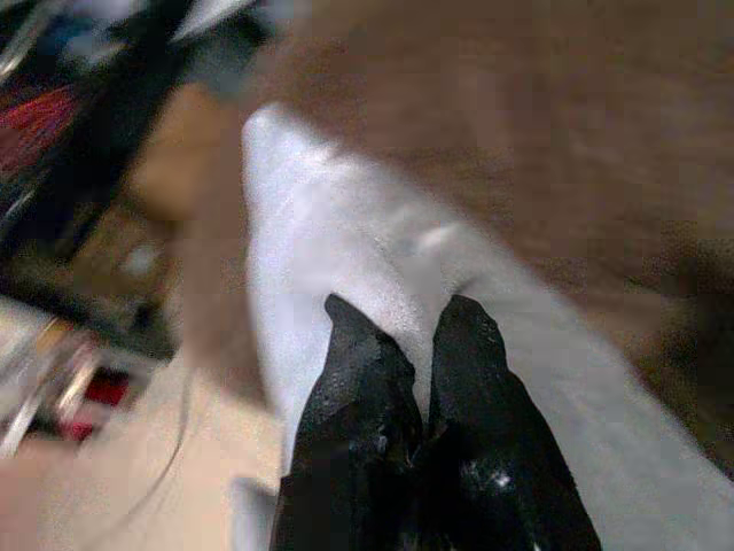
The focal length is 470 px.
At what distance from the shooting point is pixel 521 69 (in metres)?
0.342

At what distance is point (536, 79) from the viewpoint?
338 millimetres

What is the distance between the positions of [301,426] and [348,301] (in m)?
0.023

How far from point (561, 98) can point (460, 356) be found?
12.75 inches

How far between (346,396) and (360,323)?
14 millimetres

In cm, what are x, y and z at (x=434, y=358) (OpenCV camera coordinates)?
(1.0, 1.3, 6.9)

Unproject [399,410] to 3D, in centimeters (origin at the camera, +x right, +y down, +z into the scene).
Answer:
(0.4, 1.8, 6.2)

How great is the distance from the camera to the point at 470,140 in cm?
39.6

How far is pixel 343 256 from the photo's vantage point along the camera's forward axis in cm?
9.2

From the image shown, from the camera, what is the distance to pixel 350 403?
6.3 cm

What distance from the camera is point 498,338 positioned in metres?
0.072

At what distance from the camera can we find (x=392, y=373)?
0.214ft

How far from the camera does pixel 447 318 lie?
74 mm

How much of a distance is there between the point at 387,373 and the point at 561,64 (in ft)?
1.082

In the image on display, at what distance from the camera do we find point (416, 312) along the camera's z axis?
7.4cm

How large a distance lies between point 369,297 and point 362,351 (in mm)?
12

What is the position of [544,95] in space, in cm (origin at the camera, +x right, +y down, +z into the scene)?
(13.0, -12.9, 34.1)
